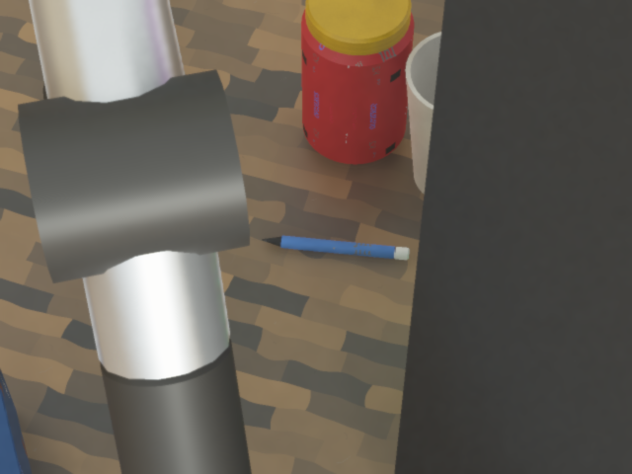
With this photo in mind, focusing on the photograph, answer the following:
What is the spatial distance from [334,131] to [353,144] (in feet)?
0.055

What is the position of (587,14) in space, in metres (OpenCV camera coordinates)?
(0.077, -0.063, 0.398)

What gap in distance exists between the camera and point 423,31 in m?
1.050

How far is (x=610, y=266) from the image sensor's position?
1.483 feet

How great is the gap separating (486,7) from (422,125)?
0.447m

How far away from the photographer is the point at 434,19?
1.057 meters

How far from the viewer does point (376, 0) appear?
89.3cm

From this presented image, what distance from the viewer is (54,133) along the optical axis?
0.476 m

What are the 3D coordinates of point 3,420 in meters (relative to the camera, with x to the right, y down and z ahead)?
(-0.170, 0.100, 0.764)

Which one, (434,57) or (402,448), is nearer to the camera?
(402,448)

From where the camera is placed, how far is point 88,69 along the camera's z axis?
0.489 metres

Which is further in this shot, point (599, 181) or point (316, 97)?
point (316, 97)

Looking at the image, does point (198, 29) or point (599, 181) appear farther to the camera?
point (198, 29)

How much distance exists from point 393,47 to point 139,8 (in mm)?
411

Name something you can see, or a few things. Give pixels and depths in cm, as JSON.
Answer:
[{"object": "pen", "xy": [340, 247], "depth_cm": 93.0}]

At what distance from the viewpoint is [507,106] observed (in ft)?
1.527

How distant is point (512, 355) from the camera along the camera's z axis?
21.90 inches

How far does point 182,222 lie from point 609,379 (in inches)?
6.24
